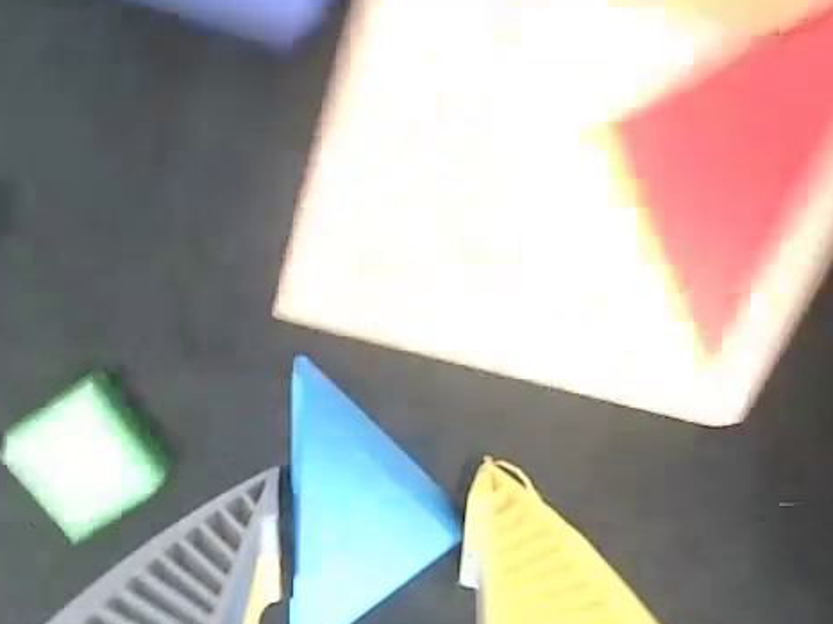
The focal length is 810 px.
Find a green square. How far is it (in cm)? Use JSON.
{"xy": [86, 456], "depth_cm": 23.4}
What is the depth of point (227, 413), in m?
0.232
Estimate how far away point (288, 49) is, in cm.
19.0
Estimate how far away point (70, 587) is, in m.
0.265
